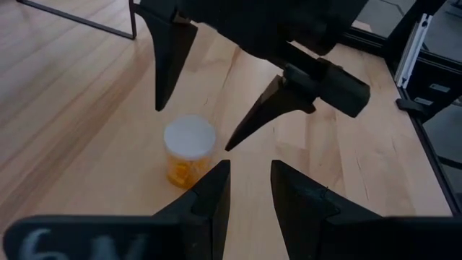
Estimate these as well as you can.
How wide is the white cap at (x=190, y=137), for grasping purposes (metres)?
I'd estimate 0.04 m.
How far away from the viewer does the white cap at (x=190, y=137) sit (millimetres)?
I'd say 201 mm.
